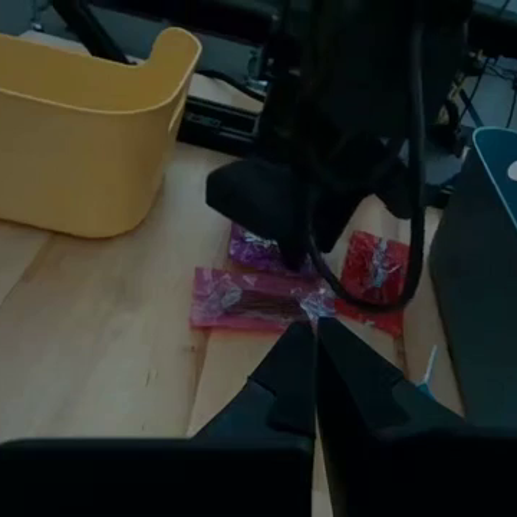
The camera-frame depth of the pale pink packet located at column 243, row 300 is 346 mm.
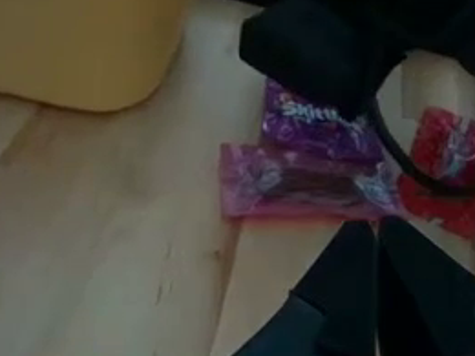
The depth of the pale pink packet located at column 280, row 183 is 350 mm.
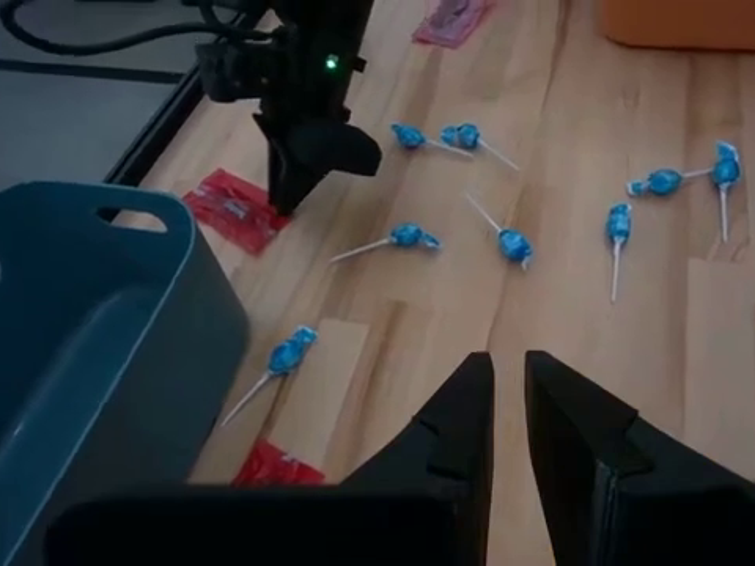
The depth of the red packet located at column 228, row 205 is 477 mm.
